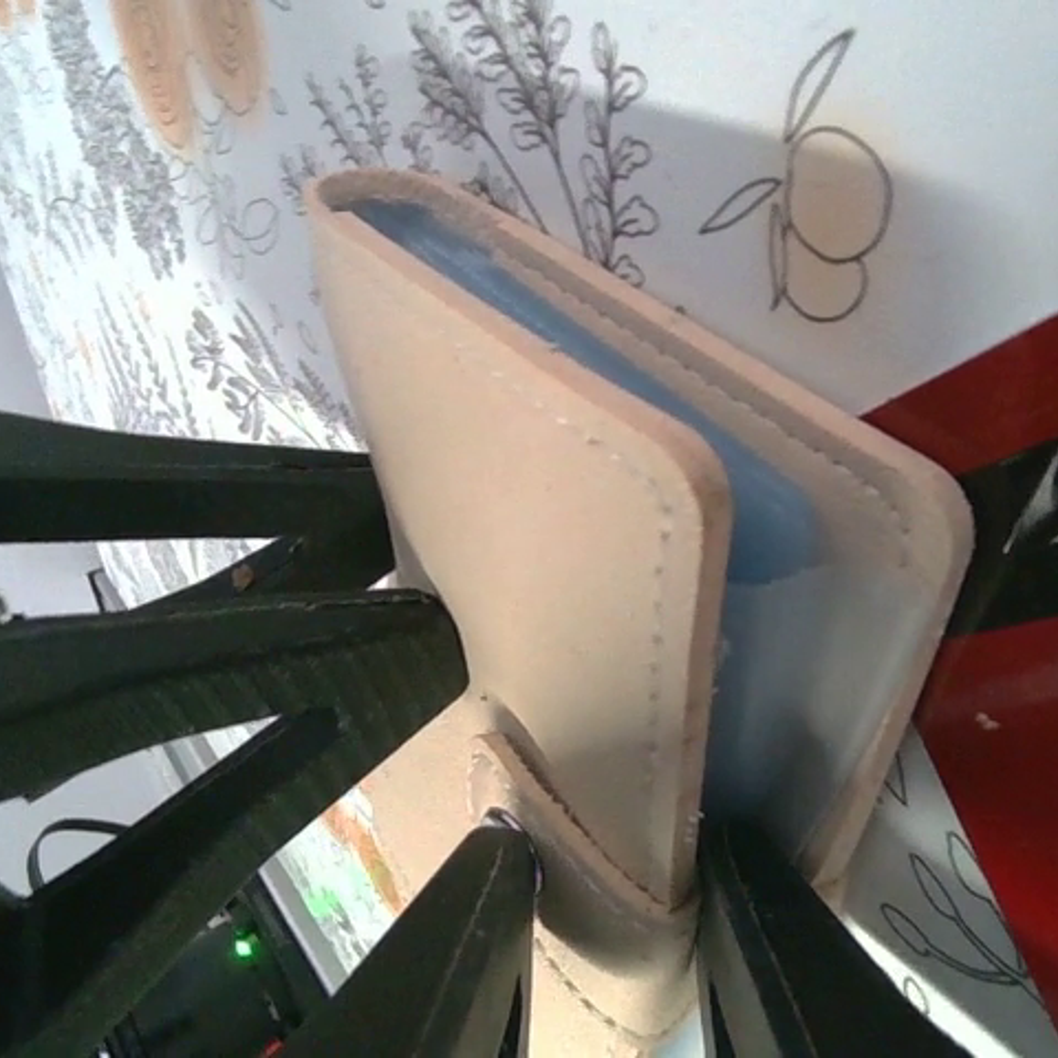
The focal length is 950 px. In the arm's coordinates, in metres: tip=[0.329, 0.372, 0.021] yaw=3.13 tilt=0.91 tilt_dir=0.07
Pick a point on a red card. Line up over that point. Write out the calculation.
Red card: pixel (1037, 730)
Spot straight below the gripper: (626, 874)
Gap right in the picture ≈ 0.031 m
Gap up in the picture ≈ 0.030 m
Picture right, in the arm's axes = (cos(yaw), sin(yaw)) = (cos(3.13), sin(3.13)) = (-1.000, 0.012)
Picture up, in the arm's axes = (-sin(yaw), cos(yaw)) = (-0.012, -1.000)
Move = gap right × picture right + gap up × picture up = 0.031 × (-1.000, 0.012) + 0.030 × (-0.012, -1.000) = (-0.031, -0.030) m
Goal = tip + move = (0.329, 0.372) + (-0.031, -0.030) = (0.298, 0.342) m
Distance to move = √((-0.031)² + (-0.030)²) = 0.043 m
Lined up to begin with (within 0.02 m)? 0.043 ≥ 0.02, so no
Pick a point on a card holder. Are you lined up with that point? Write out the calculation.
Card holder: pixel (552, 510)
Spot straight below the gripper: (626, 874)
Gap right in the picture ≈ -0.002 m
Gap up in the picture ≈ 0.041 m
Picture right, in the arm's axes = (cos(yaw), sin(yaw)) = (cos(3.13), sin(3.13)) = (-1.000, 0.012)
Picture up, in the arm's axes = (-sin(yaw), cos(yaw)) = (-0.012, -1.000)
Move = gap right × picture right + gap up × picture up = -0.002 × (-1.000, 0.012) + 0.041 × (-0.012, -1.000) = (0.002, -0.041) m
Goal = tip + move = (0.329, 0.372) + (0.002, -0.041) = (0.331, 0.331) m
Distance to move = √(0.002² + (-0.041)²) = 0.041 m
Lined up (within 0.02 m)? 0.041 ≥ 0.02, so no
